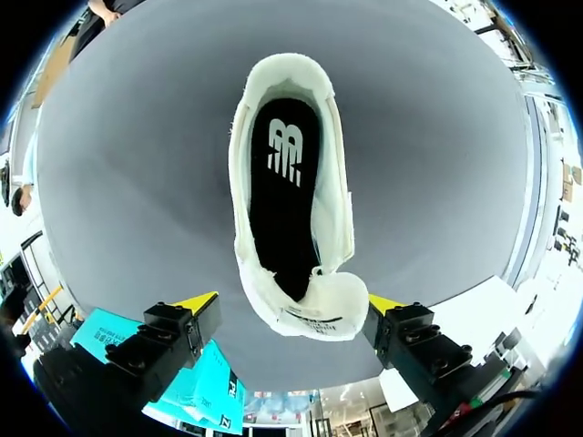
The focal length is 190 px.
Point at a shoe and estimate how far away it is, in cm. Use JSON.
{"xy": [294, 231], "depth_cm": 18.2}
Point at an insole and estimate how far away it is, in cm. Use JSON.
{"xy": [286, 136], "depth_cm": 15.2}
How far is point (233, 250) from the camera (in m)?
0.231
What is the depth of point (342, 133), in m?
0.190
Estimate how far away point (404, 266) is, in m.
0.253
